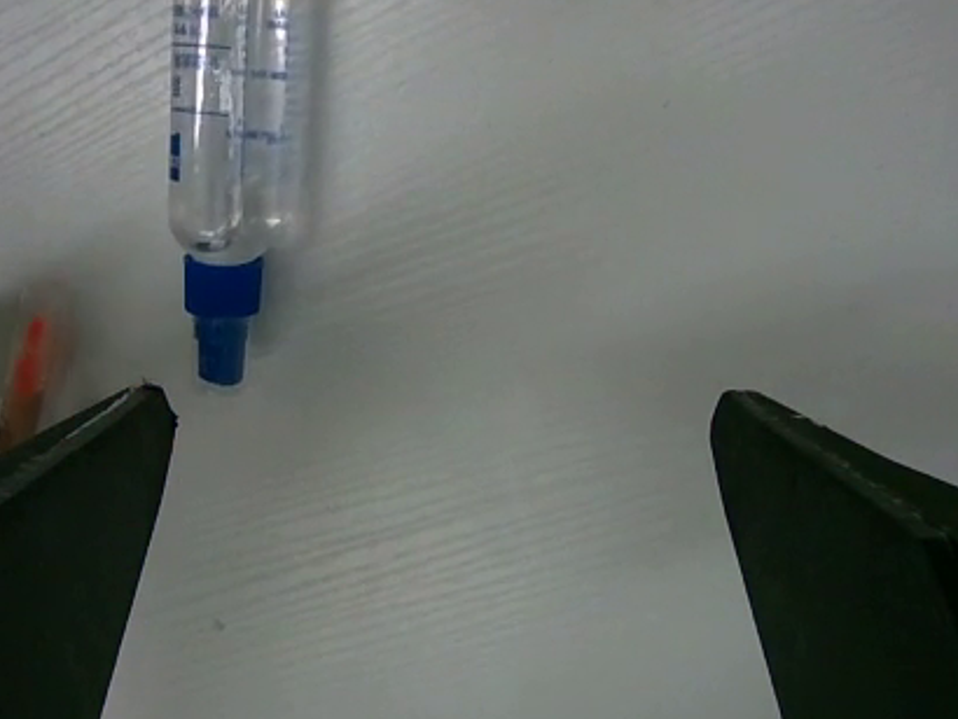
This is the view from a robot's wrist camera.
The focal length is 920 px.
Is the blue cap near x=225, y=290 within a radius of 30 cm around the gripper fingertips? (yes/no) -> Yes.
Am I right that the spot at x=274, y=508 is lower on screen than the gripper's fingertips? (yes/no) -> Yes.
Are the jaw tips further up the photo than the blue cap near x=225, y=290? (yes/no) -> No.
